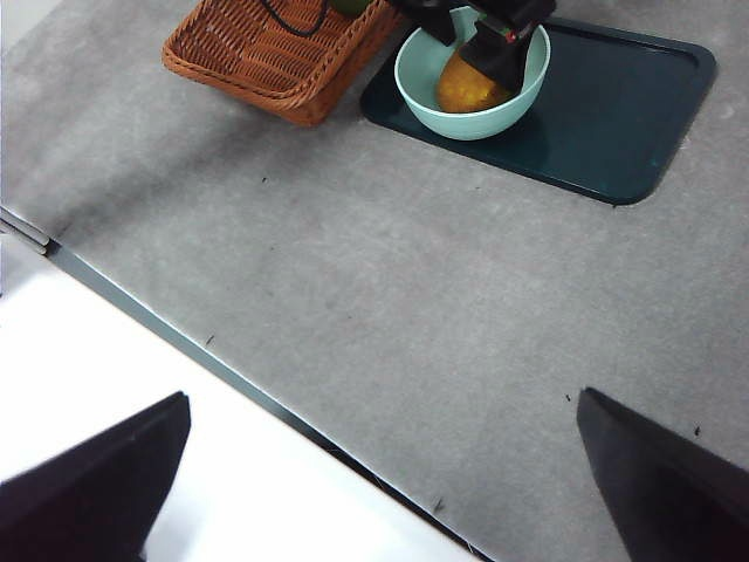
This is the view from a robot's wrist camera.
To tow the tray at (x=620, y=117) further from the centre of the photo, which side of it should the rope be tied to, right or left? Answer in JSON. -> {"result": "right"}
If the arm reached for the image centre instead of the tray at (x=620, y=117), which way would it be off from the tray at (x=620, y=117), right or left? Answer in JSON. -> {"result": "left"}
